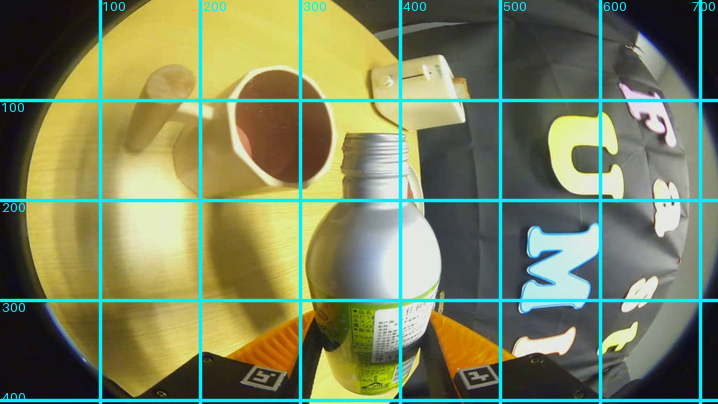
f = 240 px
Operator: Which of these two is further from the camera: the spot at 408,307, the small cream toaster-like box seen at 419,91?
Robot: the small cream toaster-like box seen at 419,91
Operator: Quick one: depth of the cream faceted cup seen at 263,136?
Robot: approx. 0.208 m
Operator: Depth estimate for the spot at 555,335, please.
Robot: approx. 0.493 m
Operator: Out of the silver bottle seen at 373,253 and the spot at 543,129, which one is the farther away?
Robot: the spot at 543,129
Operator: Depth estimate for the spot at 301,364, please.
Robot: approx. 0.080 m
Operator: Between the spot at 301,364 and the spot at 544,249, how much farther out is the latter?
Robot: approx. 0.485 m
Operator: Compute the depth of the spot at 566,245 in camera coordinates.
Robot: approx. 0.525 m
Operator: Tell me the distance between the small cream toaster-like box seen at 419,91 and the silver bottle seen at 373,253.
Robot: approx. 0.403 m
